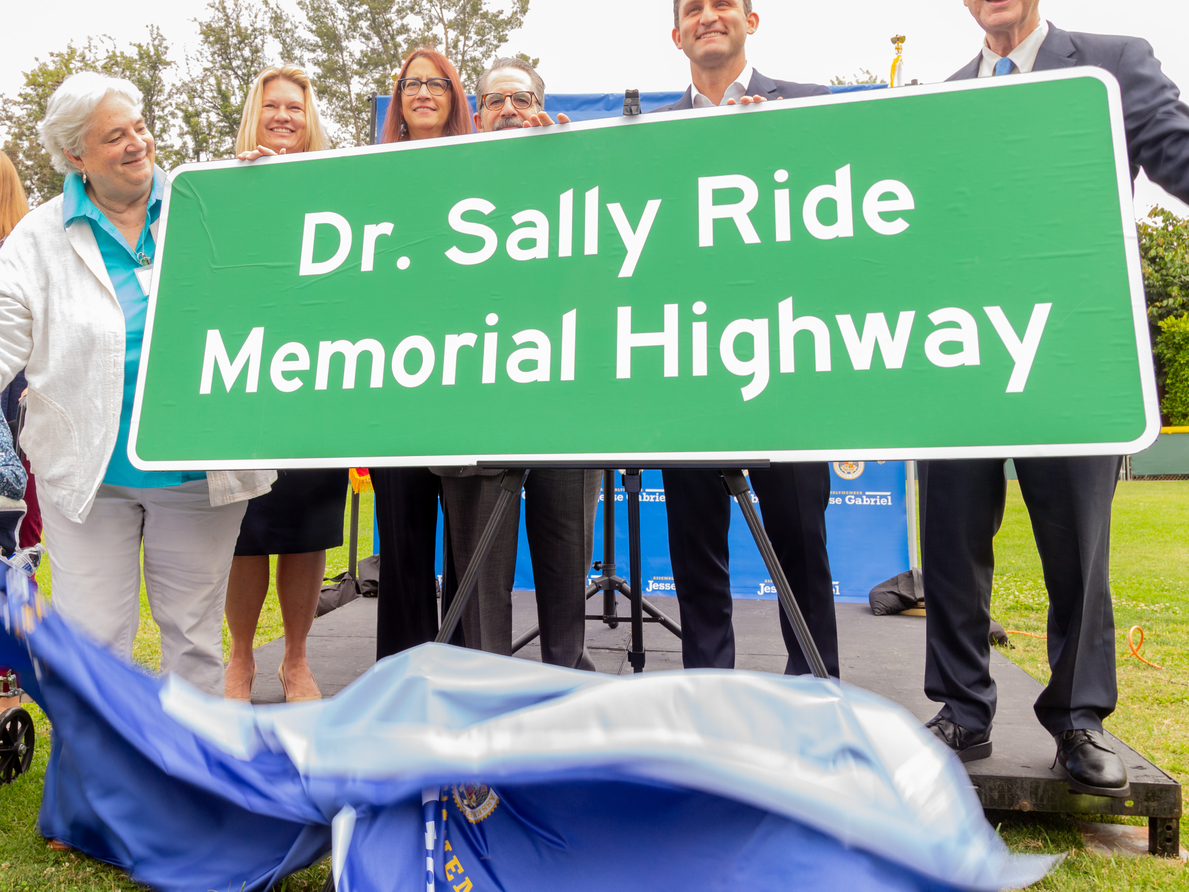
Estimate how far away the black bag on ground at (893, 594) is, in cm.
471.5
